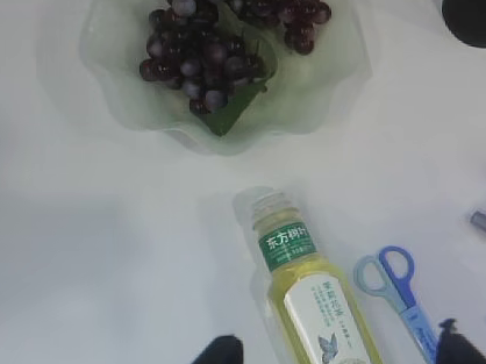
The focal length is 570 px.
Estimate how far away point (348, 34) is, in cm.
50.2
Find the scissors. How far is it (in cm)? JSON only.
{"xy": [394, 290], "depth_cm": 48.8}
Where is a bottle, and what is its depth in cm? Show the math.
Location: (312, 301)
Opposite edges: (285, 335), (356, 305)
Apparent size = sqrt((356 - 285)**2 + (335 - 305)**2) = 77 px
True size ~ 5.7 cm
Depth = focal length * true size / apparent size = 570 * 5.7 / 77 = 42.2 cm
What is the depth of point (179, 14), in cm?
46.6
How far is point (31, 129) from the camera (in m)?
0.491
